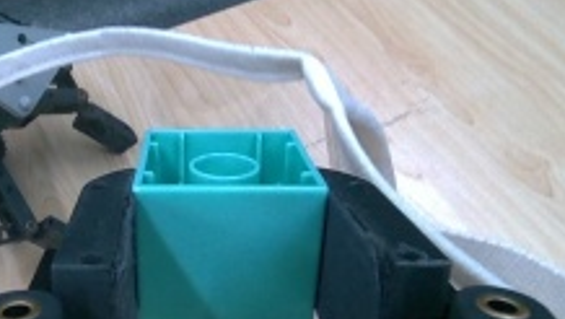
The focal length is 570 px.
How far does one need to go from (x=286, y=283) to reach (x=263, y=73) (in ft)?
0.257

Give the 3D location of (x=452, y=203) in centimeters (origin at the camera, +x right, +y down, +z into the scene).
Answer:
(10.2, 2.7, 37.1)

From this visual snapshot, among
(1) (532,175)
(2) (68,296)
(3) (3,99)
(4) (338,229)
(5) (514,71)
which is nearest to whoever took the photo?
(2) (68,296)

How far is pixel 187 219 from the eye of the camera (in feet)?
0.301

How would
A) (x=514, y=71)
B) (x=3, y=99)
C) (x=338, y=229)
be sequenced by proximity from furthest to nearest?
(x=514, y=71), (x=3, y=99), (x=338, y=229)

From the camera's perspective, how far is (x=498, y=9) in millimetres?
484

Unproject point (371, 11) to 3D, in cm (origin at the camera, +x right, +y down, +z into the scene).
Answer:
(6.8, -11.8, 47.5)

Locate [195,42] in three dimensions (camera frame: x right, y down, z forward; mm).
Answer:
(-27, -36, 172)

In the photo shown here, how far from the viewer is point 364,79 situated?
43.0 centimetres

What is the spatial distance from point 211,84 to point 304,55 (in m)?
0.278

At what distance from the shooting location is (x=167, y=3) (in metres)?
1.316

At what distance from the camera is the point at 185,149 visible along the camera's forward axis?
128mm

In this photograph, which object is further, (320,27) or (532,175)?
(320,27)

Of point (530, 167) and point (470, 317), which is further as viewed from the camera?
point (530, 167)

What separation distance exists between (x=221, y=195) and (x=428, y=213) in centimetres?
29.1

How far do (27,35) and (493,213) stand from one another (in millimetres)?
289

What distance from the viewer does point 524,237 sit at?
362 mm

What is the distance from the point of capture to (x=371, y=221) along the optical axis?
86 mm

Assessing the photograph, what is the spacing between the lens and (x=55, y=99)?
13.08 inches

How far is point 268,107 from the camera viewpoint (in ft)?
1.345

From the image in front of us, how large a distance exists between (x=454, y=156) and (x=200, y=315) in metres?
0.321

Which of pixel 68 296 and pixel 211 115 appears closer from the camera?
pixel 68 296

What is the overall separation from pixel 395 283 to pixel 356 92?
1.162 feet
